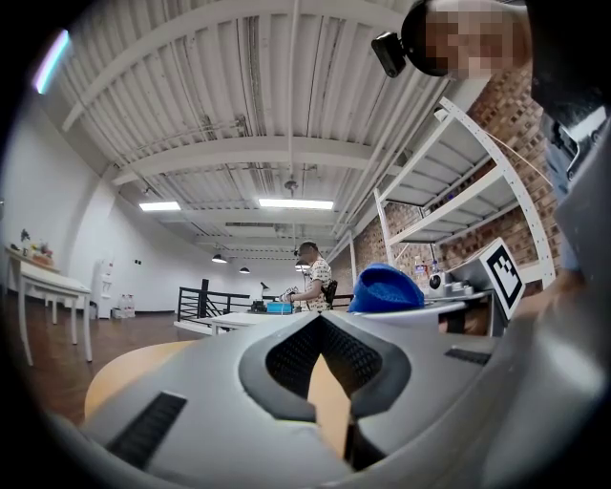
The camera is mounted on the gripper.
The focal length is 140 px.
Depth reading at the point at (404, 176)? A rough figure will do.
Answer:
Somewhere near 0.9 m.
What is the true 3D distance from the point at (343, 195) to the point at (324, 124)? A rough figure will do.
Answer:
Roughly 1.4 m.
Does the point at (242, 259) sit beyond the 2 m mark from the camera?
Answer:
yes
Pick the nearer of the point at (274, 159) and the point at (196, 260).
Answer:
The point at (274, 159) is nearer the lens.
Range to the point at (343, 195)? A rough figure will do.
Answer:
Roughly 2.7 m from the viewpoint.
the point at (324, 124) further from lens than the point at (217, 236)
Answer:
no
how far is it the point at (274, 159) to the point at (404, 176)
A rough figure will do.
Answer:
They're about 1.4 m apart.
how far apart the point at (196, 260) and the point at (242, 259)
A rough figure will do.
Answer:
Close to 1.5 m.
